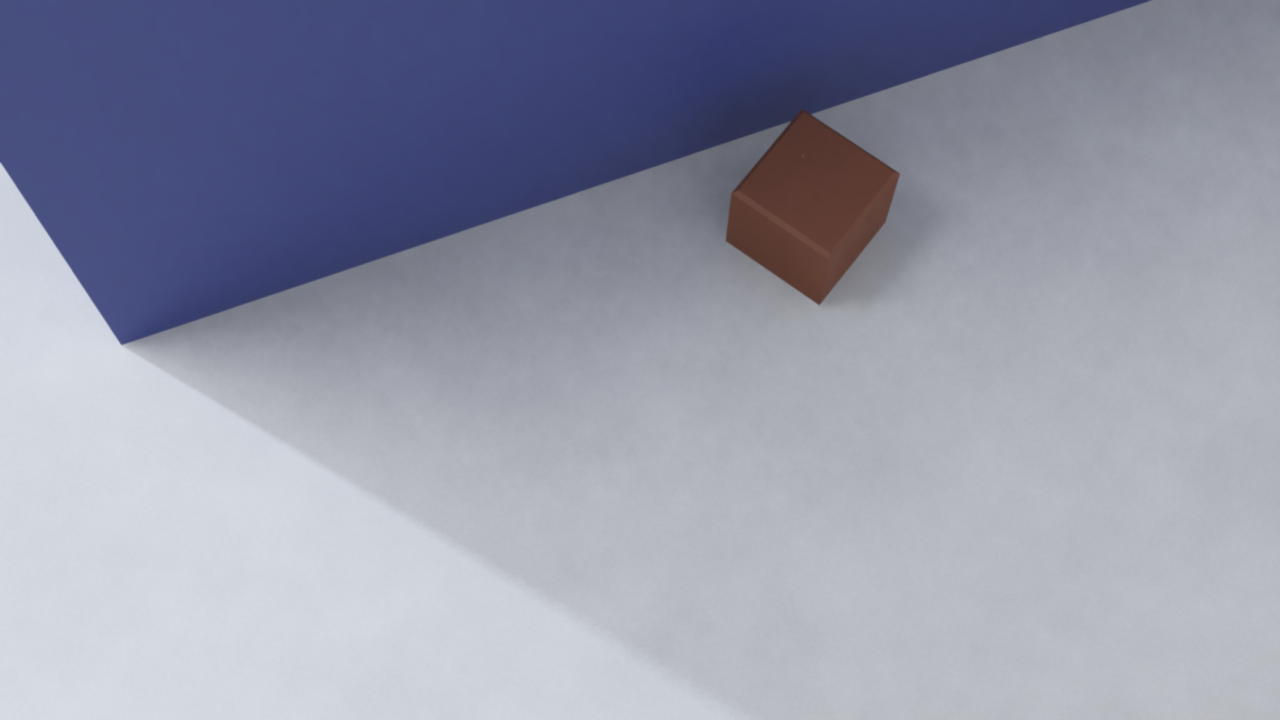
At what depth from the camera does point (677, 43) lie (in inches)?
19.10

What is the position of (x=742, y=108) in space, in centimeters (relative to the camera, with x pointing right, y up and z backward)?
(2.9, 7.1, -53.2)

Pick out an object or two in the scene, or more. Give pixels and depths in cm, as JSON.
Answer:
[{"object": "cube", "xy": [810, 206], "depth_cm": 50.4}]

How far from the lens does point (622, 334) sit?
526mm

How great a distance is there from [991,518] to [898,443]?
0.105 feet

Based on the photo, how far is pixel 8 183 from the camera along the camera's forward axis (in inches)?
21.31

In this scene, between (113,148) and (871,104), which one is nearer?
(113,148)

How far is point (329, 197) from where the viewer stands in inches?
19.33

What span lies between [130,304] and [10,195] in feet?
0.215

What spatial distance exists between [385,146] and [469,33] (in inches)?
1.86

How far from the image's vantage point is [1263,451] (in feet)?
1.689

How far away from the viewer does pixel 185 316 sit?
522mm

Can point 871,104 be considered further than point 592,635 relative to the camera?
Yes

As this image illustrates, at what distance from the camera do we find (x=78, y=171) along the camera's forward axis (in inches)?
17.18

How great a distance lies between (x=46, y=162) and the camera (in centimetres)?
42.8

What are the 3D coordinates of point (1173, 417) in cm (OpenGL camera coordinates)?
(14.7, -1.6, -51.8)

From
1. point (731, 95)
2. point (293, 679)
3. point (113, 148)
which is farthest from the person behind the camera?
point (731, 95)

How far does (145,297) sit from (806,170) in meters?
0.181
